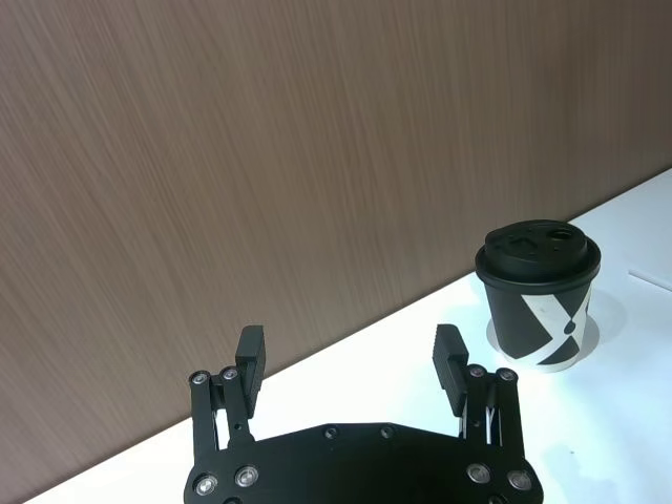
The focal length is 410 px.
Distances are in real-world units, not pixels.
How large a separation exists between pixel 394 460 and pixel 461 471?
18 mm

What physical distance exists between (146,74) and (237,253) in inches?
6.28

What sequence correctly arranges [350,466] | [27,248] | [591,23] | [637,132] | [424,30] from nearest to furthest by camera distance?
[350,466]
[27,248]
[424,30]
[591,23]
[637,132]

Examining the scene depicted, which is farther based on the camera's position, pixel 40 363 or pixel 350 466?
pixel 40 363

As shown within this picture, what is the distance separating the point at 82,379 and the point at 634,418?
0.426 metres

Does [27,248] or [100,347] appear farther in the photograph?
[100,347]

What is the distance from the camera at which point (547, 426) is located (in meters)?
0.292

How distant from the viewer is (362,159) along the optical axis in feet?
1.311

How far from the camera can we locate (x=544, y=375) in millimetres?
333

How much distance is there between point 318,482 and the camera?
0.109 meters

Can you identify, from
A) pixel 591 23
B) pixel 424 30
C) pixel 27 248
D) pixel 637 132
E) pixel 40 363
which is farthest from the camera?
pixel 637 132

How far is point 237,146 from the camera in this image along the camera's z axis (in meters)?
0.347

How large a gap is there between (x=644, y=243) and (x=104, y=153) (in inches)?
21.43

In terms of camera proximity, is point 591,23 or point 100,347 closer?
point 100,347

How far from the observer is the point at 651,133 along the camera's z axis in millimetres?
575

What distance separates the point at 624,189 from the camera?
58.7 cm

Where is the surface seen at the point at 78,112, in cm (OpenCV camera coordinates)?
(-18.4, -10.2, 29.4)

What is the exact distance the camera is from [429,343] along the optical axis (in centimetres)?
40.7

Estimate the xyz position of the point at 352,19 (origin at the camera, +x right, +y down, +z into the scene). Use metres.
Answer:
(0.015, -0.204, 0.356)

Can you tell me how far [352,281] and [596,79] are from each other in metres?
0.395

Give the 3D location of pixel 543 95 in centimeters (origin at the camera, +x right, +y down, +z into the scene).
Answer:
(24.1, -18.4, 47.3)

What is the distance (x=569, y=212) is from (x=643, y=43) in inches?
8.84

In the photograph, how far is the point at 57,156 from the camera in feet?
0.972
